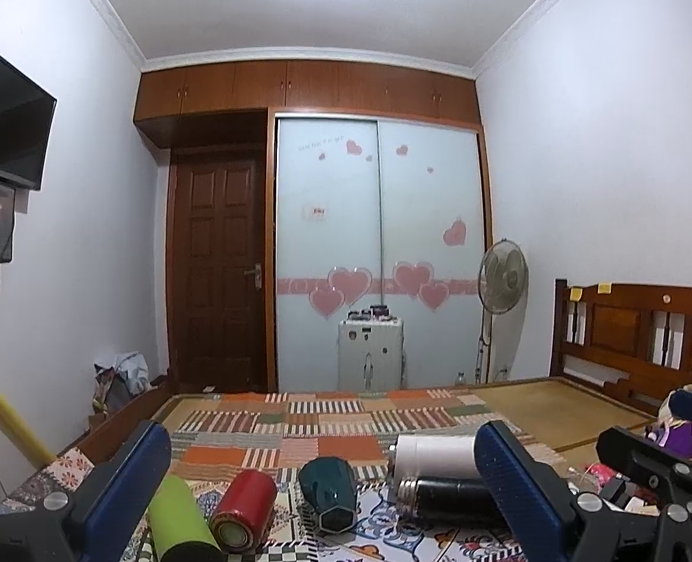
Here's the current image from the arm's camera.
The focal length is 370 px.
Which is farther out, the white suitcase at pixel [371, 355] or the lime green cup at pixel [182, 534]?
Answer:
white suitcase
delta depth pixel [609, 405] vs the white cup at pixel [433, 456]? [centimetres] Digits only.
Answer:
76.6
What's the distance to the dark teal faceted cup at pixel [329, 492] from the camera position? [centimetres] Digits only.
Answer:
36.5
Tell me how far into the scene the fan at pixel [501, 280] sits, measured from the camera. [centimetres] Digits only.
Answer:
194.4
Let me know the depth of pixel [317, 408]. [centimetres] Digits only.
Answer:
134.1
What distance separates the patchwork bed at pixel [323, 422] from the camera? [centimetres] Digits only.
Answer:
119.1
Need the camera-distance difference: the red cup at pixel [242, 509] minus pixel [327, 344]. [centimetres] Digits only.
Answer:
-204.0
